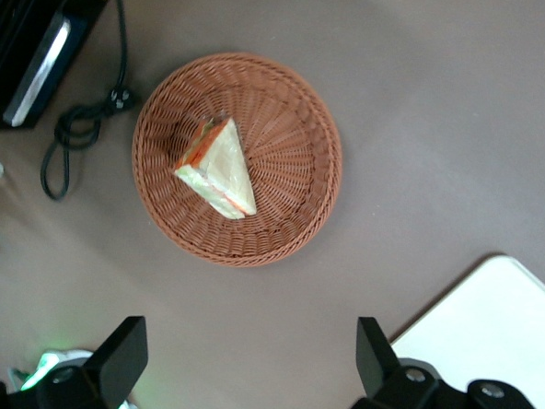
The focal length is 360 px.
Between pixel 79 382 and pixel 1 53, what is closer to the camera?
pixel 79 382

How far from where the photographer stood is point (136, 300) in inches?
24.77

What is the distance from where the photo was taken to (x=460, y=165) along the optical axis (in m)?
0.505

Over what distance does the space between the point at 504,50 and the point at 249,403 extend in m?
0.697

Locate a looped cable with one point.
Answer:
(72, 137)

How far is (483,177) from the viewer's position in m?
0.505

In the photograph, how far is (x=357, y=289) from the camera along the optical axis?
0.573 meters

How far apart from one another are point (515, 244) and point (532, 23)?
303 millimetres

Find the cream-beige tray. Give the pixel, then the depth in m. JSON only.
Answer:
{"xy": [500, 323], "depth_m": 0.554}

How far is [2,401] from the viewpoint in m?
0.099

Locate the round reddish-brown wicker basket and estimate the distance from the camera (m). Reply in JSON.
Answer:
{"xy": [288, 212], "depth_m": 0.539}

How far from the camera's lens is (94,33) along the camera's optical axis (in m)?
0.523

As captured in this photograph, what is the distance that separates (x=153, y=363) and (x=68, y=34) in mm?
546

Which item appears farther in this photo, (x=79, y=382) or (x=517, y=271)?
(x=517, y=271)

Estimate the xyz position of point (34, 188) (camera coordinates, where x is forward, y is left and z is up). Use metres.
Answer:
(0.598, 0.394, 0.027)

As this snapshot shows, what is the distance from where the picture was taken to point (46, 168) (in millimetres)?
585

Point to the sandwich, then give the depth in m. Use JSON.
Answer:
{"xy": [219, 166], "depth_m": 0.448}

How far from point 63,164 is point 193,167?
297mm

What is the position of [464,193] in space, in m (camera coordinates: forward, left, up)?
(0.514, -0.281, 0.016)

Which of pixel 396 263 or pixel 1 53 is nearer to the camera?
pixel 1 53

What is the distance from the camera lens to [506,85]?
47.2cm
